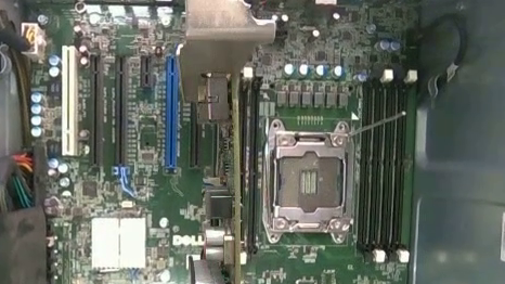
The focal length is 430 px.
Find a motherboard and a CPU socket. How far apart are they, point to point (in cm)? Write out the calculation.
Motherboard: at (136, 156), depth ≈ 35.4 cm
CPU socket: at (307, 166), depth ≈ 35.7 cm
Offset across the image ≈ 14.3 cm
Depth offset = 35.7 - 35.4 = 0.3 cm
Total distance = sqrt(offset across the image^2 + depth offset^2) = sqrt(14.3^2 + 0.3^2) = 14.3 cm
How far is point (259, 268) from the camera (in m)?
0.363
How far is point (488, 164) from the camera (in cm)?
27.4
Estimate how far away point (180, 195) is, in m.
0.357
